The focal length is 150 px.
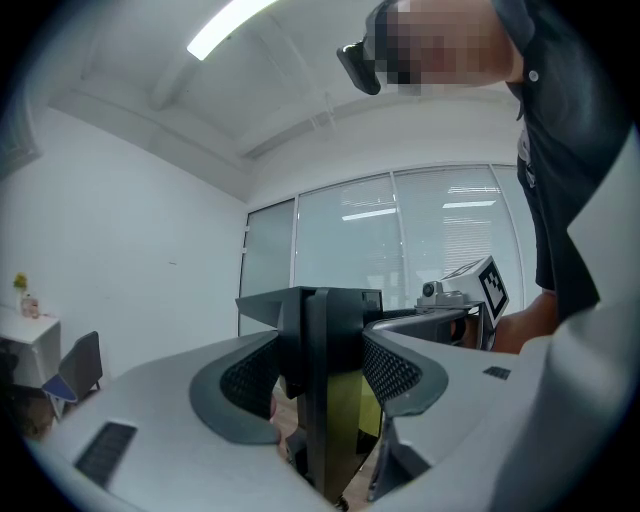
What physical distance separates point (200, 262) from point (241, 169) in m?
1.706

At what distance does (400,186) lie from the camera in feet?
4.029

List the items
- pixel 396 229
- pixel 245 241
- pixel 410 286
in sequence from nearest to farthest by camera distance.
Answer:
pixel 410 286, pixel 396 229, pixel 245 241

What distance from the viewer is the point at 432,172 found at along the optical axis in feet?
3.609

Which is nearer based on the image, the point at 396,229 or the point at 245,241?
the point at 396,229

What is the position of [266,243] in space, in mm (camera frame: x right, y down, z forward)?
(-689, -163, 1878)

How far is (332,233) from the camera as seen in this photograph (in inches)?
57.96

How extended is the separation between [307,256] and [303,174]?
108.1 centimetres

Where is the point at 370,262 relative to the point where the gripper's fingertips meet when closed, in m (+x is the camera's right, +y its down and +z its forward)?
(0.426, 0.002, 1.145)

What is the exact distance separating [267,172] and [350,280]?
2091 mm

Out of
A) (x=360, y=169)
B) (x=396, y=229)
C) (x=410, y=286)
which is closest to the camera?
(x=410, y=286)

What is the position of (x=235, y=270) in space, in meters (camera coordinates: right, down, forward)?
(-1.181, 0.202, 1.945)

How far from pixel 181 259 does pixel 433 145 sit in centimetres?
295.3

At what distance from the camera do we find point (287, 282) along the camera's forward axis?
1617mm

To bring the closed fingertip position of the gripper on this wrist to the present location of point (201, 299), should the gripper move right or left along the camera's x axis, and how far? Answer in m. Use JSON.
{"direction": "left", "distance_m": 1.413}

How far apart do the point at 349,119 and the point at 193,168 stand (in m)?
2.208

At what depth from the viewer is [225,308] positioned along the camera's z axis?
68.85 inches

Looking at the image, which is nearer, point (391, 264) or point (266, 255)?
point (391, 264)

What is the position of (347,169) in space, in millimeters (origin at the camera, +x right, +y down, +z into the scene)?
(303, -957, 1514)

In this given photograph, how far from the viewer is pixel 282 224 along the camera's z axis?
1.810 m

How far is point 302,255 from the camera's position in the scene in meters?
1.583

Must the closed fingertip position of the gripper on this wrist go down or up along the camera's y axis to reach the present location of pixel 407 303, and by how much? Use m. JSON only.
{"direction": "down", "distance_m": 0.312}

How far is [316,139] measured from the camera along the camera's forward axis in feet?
6.015

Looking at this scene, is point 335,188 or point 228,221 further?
point 228,221

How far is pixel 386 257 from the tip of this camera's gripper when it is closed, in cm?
122.1

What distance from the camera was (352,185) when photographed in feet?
4.811

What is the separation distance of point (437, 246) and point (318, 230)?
3.613 ft
